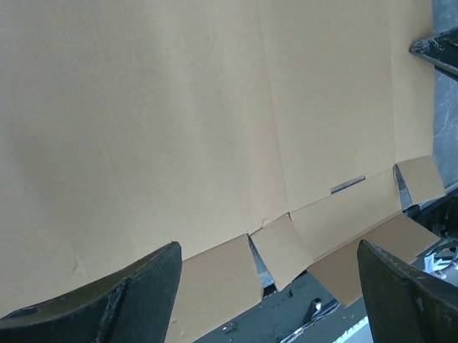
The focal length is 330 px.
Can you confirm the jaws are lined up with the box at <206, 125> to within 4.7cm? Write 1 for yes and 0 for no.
0
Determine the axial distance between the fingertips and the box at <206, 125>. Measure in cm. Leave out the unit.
13.6
